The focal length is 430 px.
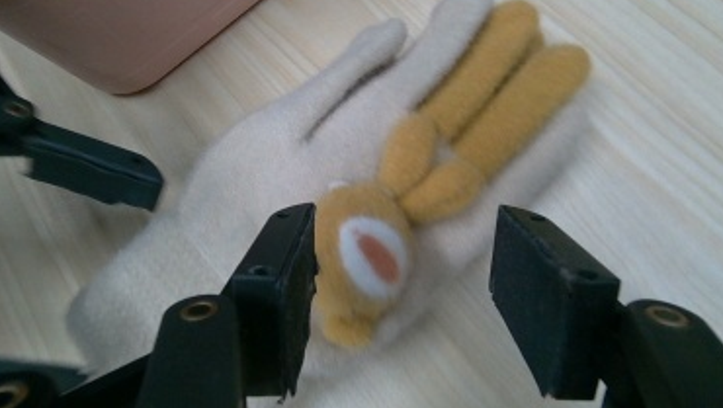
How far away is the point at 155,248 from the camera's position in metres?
0.15

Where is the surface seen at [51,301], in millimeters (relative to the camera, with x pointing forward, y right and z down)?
(185, -136, 43)

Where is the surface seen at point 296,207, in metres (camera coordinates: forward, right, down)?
(0.098, -0.015, 0.001)

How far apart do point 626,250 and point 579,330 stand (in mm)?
100

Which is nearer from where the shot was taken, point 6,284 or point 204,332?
point 204,332

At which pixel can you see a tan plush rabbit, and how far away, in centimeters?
(409, 213), 14.5 centimeters

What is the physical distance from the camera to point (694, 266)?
14.6 cm

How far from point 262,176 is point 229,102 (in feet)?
0.22

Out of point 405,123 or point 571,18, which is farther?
point 571,18

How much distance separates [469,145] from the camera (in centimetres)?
15.8

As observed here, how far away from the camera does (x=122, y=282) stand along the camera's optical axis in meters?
0.15

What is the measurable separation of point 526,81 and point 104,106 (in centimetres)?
19.8

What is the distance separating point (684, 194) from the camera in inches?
6.03

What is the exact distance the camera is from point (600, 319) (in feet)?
0.23

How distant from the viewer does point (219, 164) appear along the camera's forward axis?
154 mm

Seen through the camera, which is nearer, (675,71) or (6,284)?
(675,71)

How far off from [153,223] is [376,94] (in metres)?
0.09

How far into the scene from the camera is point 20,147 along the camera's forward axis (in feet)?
0.45
